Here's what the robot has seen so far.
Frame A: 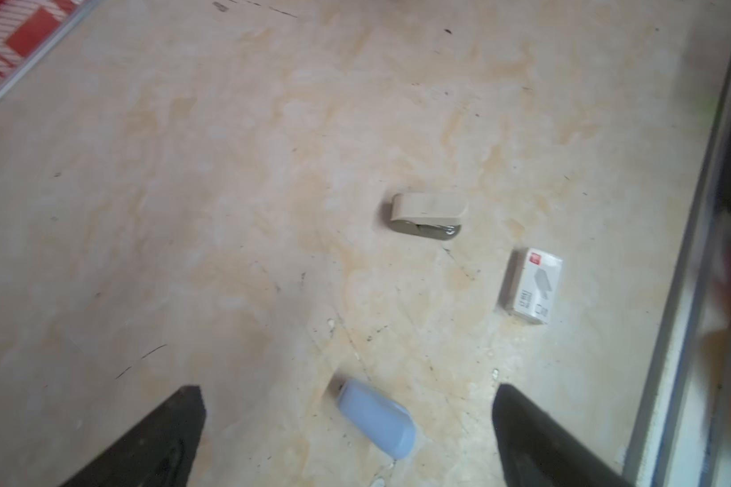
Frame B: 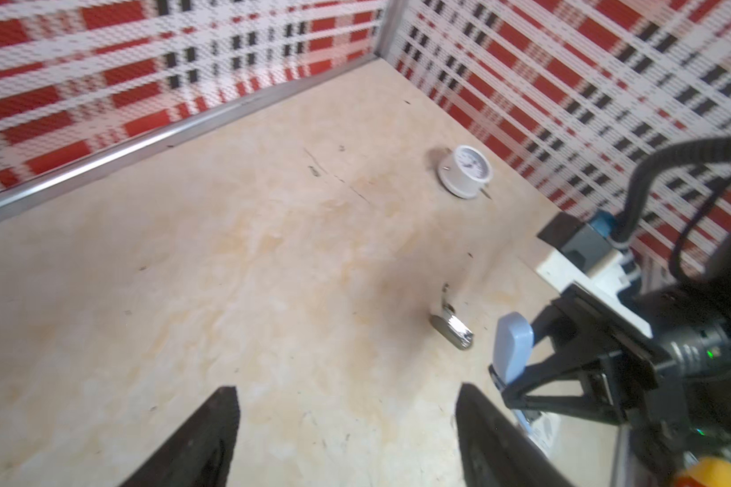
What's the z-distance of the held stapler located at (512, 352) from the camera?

Approx. 24 centimeters.

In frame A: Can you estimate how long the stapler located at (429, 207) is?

Approx. 6 centimeters.

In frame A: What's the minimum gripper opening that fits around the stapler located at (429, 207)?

Approx. 4 centimeters.

